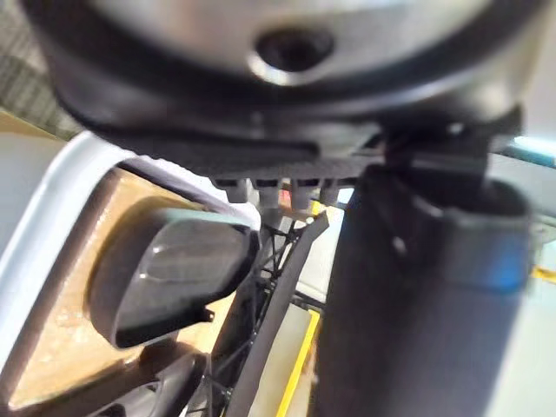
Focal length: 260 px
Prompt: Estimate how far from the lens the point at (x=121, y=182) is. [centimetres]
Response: Around 23.4 cm.

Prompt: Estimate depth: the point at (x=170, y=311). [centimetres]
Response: The depth is 33.8 cm.

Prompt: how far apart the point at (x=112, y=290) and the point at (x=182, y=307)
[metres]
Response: I get 0.134 m.

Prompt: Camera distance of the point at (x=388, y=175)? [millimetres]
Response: 52 mm or so.

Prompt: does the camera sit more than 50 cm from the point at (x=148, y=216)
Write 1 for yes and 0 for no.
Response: 0

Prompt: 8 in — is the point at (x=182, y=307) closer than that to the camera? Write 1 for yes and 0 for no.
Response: 0

